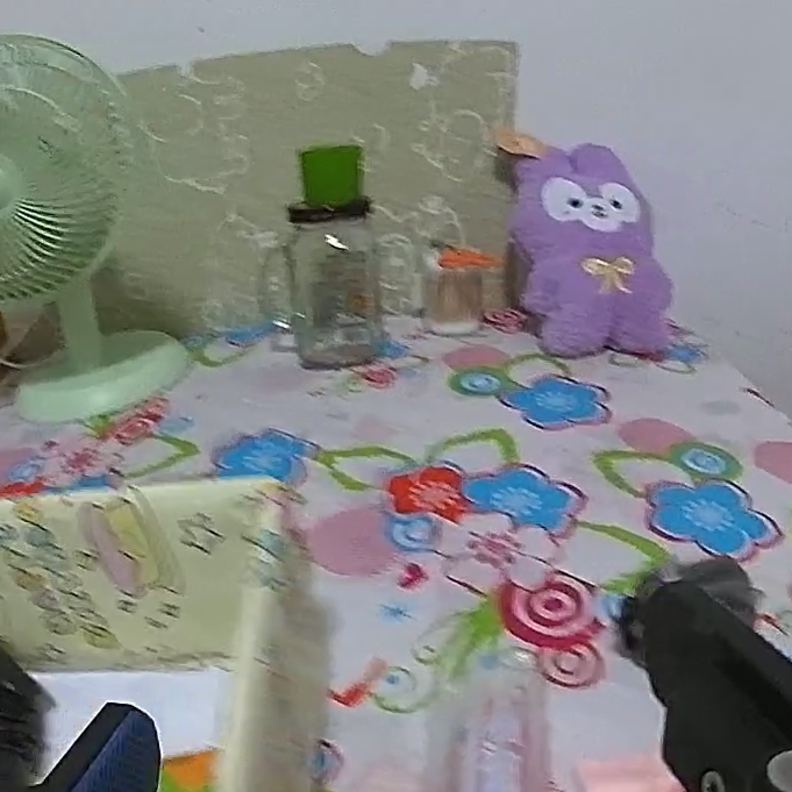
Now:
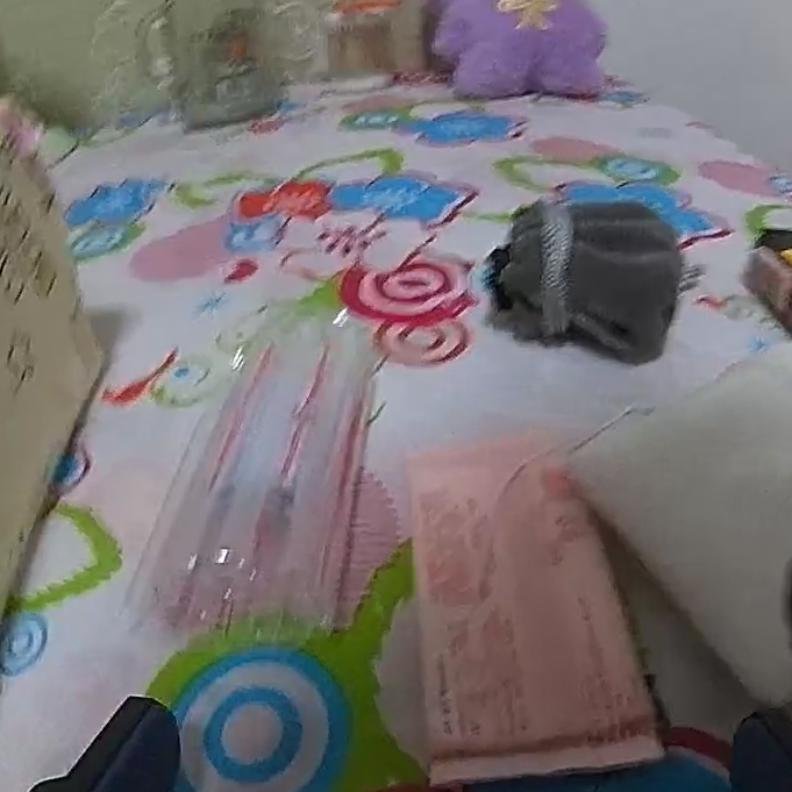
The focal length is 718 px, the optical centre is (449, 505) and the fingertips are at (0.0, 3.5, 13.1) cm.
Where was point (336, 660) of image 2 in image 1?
out of view
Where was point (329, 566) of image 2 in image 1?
out of view
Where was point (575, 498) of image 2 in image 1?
out of view
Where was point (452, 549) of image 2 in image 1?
out of view
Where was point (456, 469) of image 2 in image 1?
[614, 784]
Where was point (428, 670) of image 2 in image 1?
out of view
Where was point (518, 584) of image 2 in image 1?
out of view
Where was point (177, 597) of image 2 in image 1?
out of view
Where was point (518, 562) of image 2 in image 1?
out of view
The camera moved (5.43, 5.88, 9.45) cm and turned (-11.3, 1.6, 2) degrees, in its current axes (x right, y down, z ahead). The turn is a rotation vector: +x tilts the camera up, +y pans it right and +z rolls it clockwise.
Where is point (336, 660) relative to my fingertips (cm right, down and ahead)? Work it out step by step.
In image 1: out of view, so can't triangulate
Depth by eye: about 13.8 cm
Right of the camera = (x - centre x) * depth / focal length = (336 - 449) * 13.8 / 718 = -2.2 cm
Down from the camera = (y - centre y) * depth / focal length = (660 - 505) * 13.8 / 718 = 3.0 cm
Offset = (right, down, depth) - fingertips = (-2.2, 3.0, 13.8) - (0.0, 3.5, 13.1) = (-2.2, -0.5, 0.7) cm
Between the fingers? maybe
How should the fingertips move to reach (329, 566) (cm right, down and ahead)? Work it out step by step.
In image 1: out of view, so can't triangulate
Depth by eye: about 15.5 cm
Right of the camera = (x - centre x) * depth / focal length = (329 - 449) * 15.5 / 718 = -2.6 cm
Down from the camera = (y - centre y) * depth / focal length = (566 - 505) * 15.5 / 718 = 1.3 cm
Offset = (right, down, depth) - fingertips = (-2.6, 1.3, 15.5) - (0.0, 3.5, 13.1) = (-2.6, -2.2, 2.4) cm
Between the fingers? no
